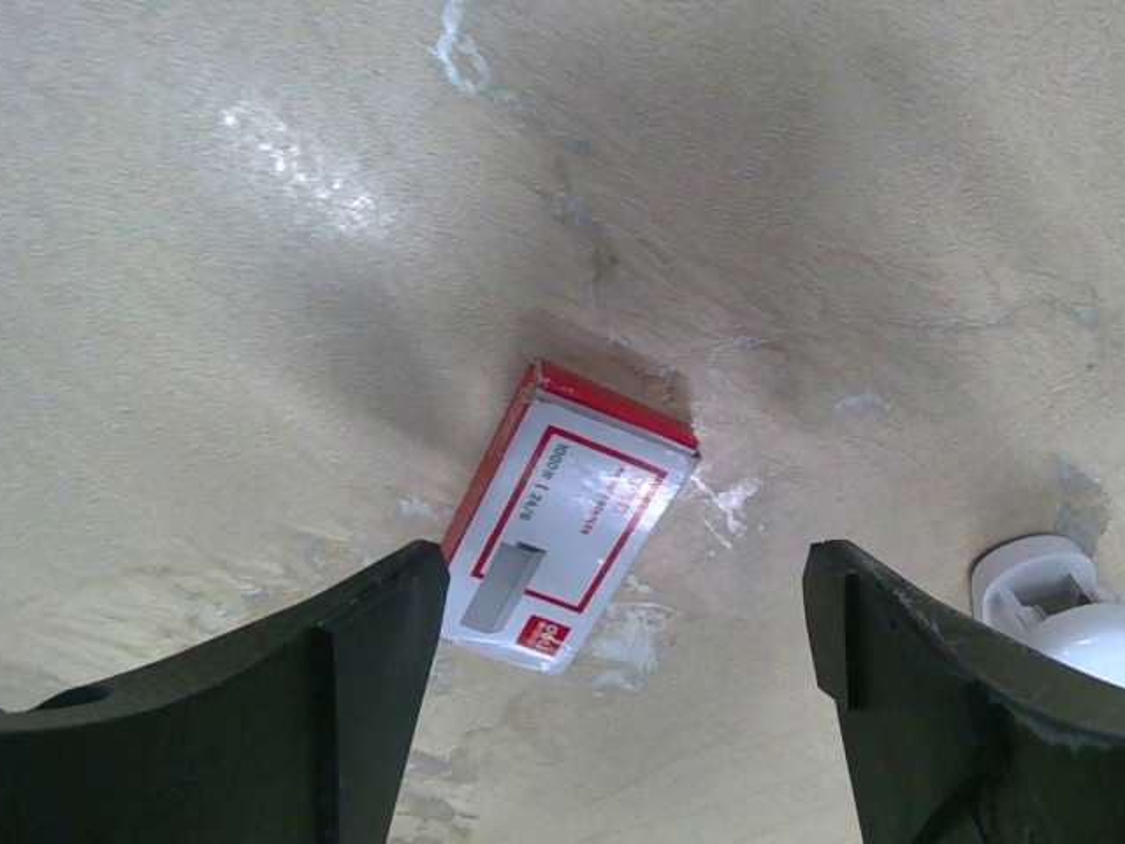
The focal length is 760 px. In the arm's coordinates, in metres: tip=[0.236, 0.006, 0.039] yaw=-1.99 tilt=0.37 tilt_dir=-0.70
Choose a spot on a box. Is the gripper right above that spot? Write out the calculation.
Box: pixel (593, 456)
Where the gripper would land: (629, 513)
Error right in the image ≈ -0.007 m
Error up in the image ≈ 0.015 m
Image right, in the arm's axes = (cos(yaw), sin(yaw)) = (cos(-1.99), sin(-1.99)) = (-0.407, -0.913)
Image up, in the arm's axes = (-sin(yaw), cos(yaw)) = (0.913, -0.407)
Move = error right × image right + error up × image up = -0.007 × (-0.407, -0.913) + 0.015 × (0.913, -0.407) = (0.017, 0.000) m
New position = tip + move = (0.236, 0.006) + (0.017, 0.000) = (0.253, 0.006) m
Distance to move = √(0.017² + 0.000²) = 0.017 m
Lined up (within 0.02 m)? 0.017 < 0.02, so yes
